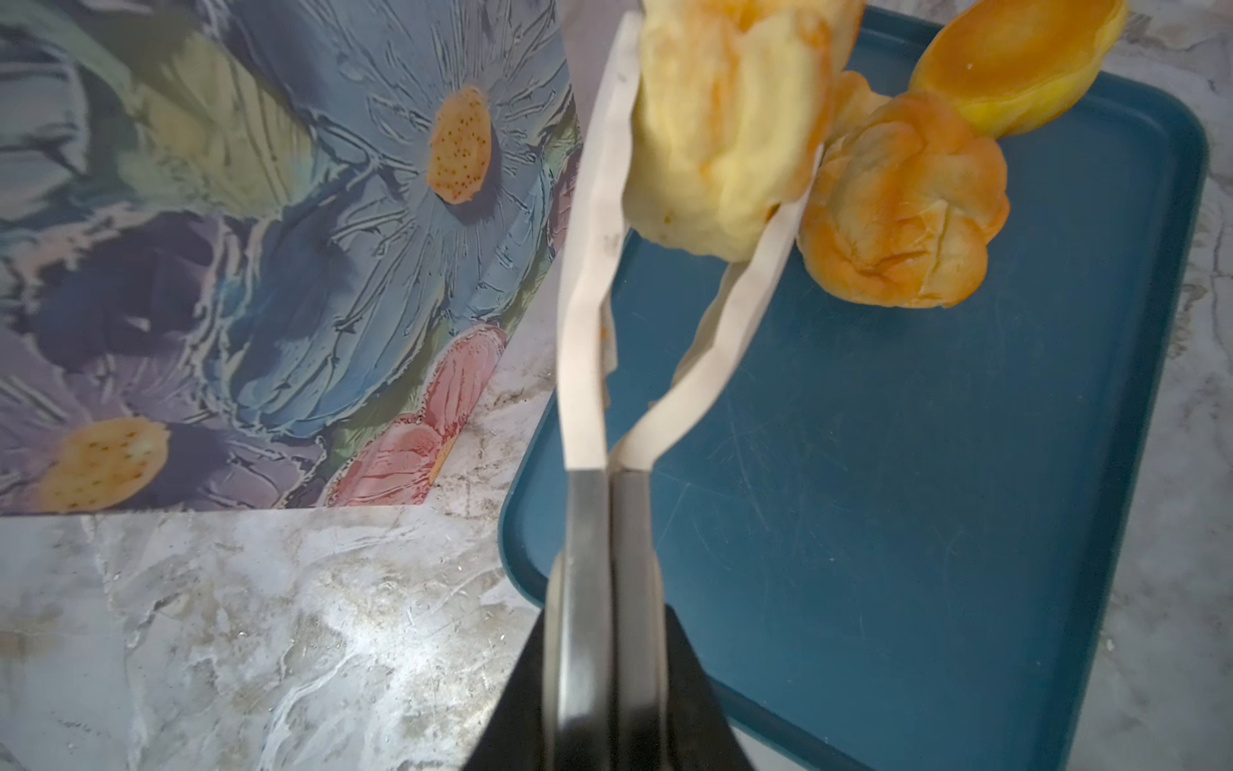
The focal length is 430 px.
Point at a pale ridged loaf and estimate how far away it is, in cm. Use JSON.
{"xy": [727, 121], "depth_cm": 8.2}
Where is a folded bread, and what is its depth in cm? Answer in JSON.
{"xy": [907, 200], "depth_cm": 18.8}
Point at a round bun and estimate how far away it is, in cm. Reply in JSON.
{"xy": [1022, 60], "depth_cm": 20.8}
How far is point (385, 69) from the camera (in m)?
0.116
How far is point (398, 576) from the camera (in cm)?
23.7
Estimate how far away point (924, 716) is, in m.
0.198
